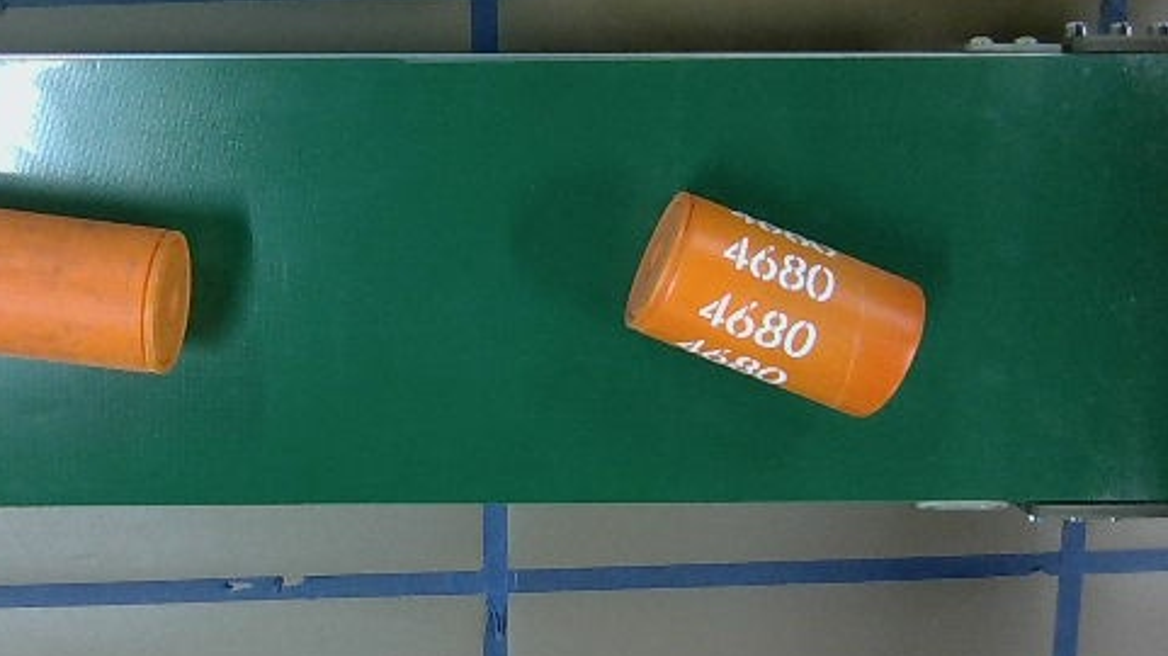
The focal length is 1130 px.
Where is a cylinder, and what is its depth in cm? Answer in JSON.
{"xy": [732, 290], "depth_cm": 33.8}
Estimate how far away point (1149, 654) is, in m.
0.473
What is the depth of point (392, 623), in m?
0.468
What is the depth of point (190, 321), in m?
0.374
